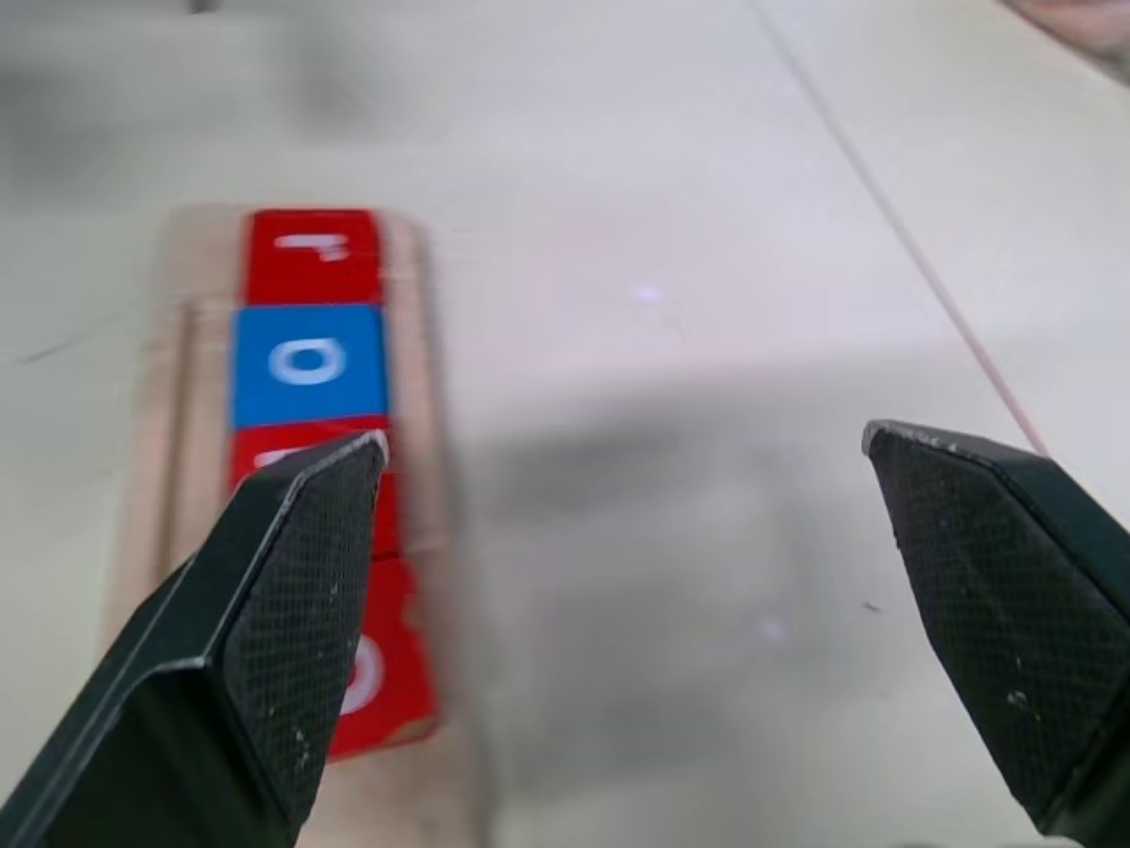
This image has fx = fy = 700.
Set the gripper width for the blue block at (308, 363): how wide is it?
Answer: 1.3 in
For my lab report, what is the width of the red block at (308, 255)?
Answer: 1.2 in
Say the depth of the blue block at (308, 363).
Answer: 6.0 in
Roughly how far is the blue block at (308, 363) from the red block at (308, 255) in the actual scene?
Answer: 1.3 in
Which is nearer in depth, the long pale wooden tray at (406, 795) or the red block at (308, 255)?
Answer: the long pale wooden tray
